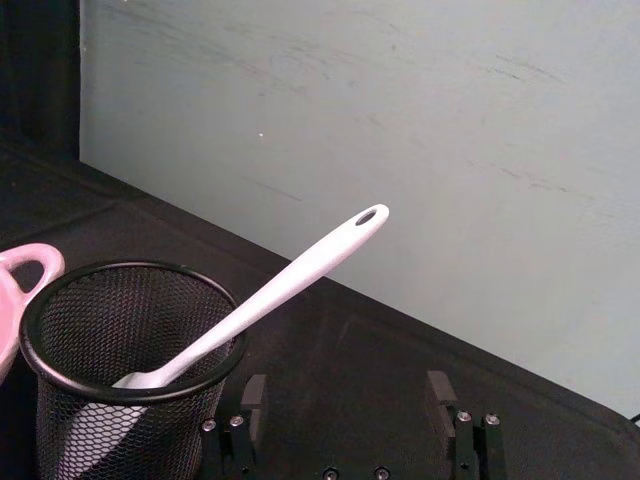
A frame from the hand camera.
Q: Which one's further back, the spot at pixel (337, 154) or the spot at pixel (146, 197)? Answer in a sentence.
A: The farther one is the spot at pixel (337, 154).
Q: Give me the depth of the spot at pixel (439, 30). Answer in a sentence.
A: Its depth is about 59 centimeters.
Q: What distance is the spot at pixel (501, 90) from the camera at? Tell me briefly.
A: 59 centimeters, roughly.
